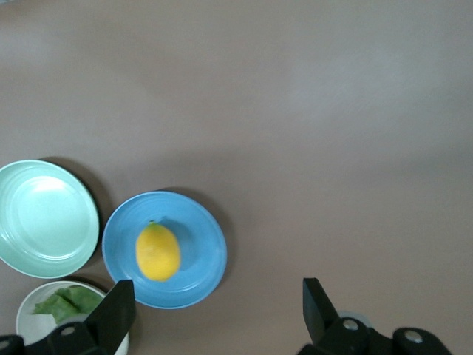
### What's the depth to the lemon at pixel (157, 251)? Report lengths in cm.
41

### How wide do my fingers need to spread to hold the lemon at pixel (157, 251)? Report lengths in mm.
63

